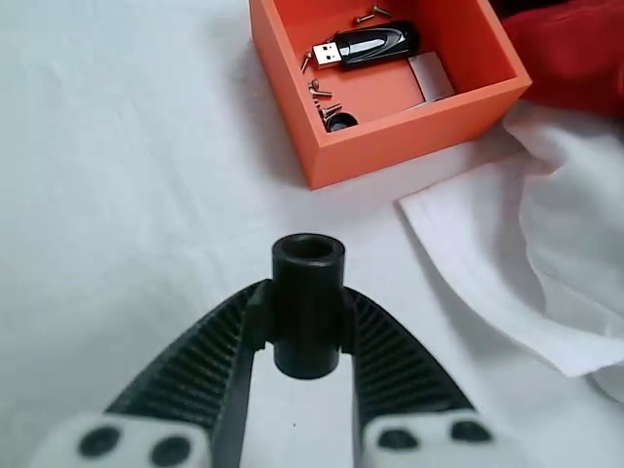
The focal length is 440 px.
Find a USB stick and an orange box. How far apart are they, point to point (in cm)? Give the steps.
USB stick: at (366, 44), depth ≈ 24.1 cm
Orange box: at (419, 136), depth ≈ 21.2 cm
Difference in the image plane ≈ 6.2 cm
Depth difference = 24.1 - 21.2 = 2.9 cm
Total distance = √(difference in the image plane² + depth difference²) = √(6.2² + 2.9²) = 6.8 cm
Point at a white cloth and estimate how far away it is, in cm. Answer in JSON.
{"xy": [565, 283], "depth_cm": 20.2}
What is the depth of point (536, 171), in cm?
22.0
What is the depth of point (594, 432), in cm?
20.9
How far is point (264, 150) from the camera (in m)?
0.234
